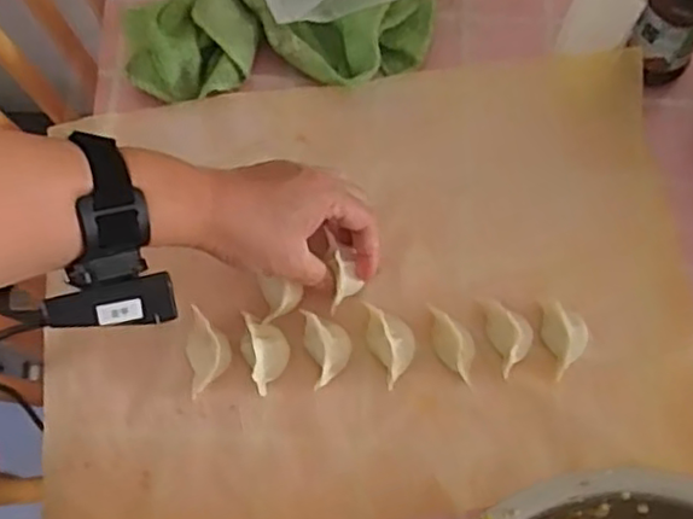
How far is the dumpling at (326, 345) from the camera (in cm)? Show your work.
Endpoints: (301, 310), (322, 388)
Actual span ≈ 5.6 cm
Span in the image = √((322 − 301)² + (388 − 310)²) = 81 px
Focal length ≈ 750 px
Depth = focal length × actual span / span in the image = 750 × 5.6 / 81 = 51.9 cm
